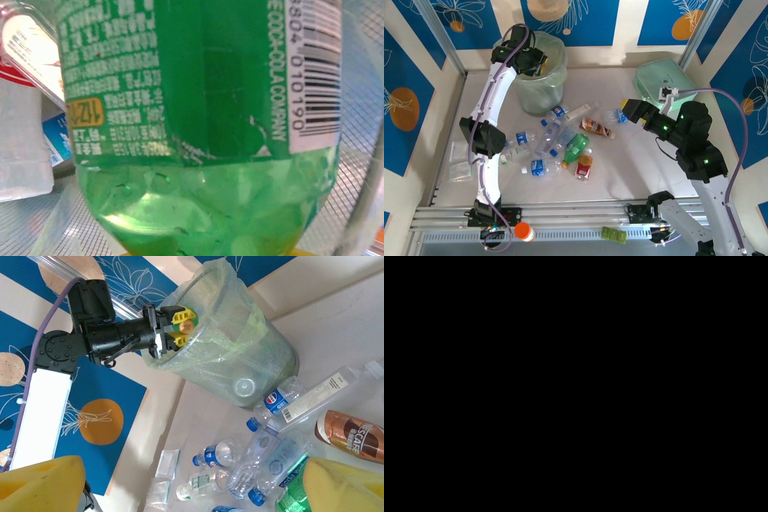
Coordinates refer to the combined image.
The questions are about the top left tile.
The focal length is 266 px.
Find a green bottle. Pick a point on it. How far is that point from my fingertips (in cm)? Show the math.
Where the fingertips would meet: pixel (219, 254), depth ≈ 9.4 cm
Green bottle: pixel (202, 129), depth ≈ 5.1 cm
Forward = object depth − fingertip depth = 5.1 − 9.4 = -4.3 cm
Right of the fingertips ≈ -0.4 cm
Down from the fingertips ≈ -4.0 cm
Total distance = √(forward² + right² + down²) = √((-4.3)² + (-0.4)² + (-4.0)²) = 5.9 cm
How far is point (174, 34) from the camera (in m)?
0.048
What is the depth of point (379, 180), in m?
0.145
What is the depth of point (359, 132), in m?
0.150
